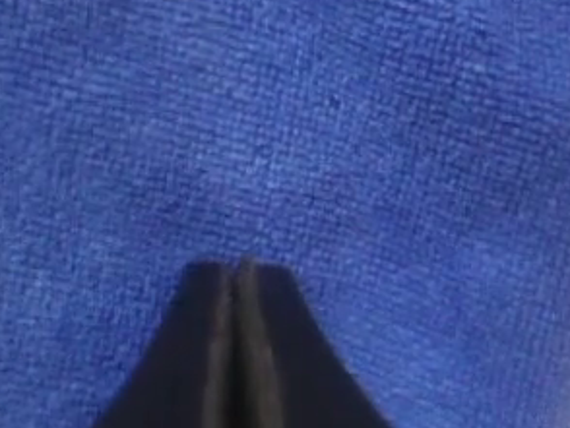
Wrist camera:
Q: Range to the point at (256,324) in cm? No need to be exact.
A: 10 cm.
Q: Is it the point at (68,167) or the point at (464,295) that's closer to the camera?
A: The point at (68,167).
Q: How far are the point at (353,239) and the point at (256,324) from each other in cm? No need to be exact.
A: 3 cm.
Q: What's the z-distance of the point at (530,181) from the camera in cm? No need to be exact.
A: 13 cm.
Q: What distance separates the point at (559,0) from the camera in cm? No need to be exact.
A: 12 cm.
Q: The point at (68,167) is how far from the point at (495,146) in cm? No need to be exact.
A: 6 cm.
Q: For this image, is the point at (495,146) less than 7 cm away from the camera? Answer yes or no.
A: No.
